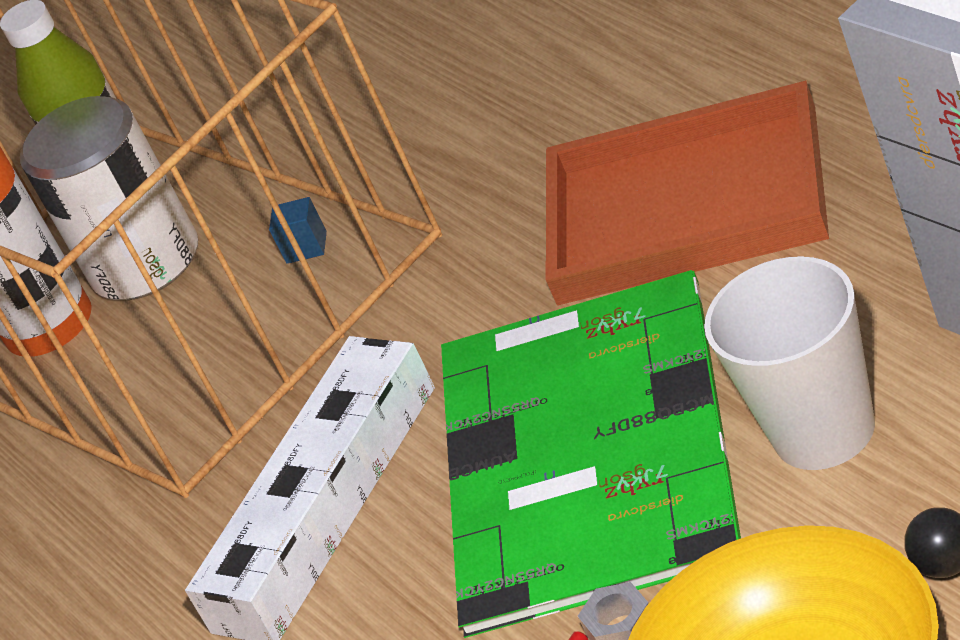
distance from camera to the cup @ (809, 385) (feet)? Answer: 4.8 ft.
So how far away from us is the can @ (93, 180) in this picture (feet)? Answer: 5.7 ft.
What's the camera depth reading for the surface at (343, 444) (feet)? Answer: 5.2 ft.
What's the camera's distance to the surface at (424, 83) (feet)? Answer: 6.1 ft.
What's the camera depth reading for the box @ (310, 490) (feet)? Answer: 5.1 ft.
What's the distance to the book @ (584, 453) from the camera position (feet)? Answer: 5.1 ft.
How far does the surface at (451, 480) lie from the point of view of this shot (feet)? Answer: 5.2 ft.
